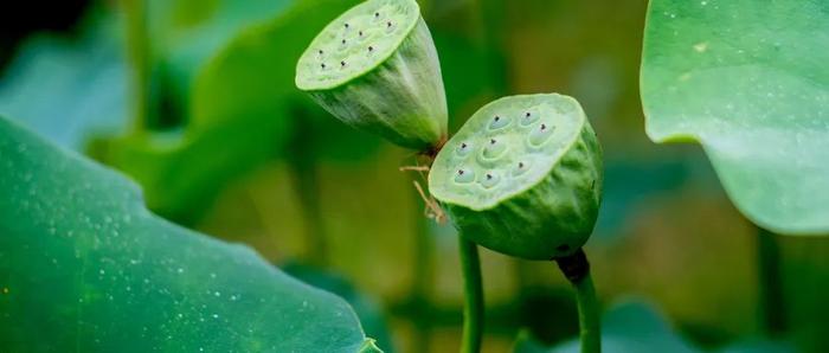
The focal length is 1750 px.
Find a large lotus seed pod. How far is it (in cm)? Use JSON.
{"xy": [522, 177], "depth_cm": 90.1}
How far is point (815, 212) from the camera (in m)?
0.906
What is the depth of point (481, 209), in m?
0.905
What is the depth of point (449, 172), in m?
0.927
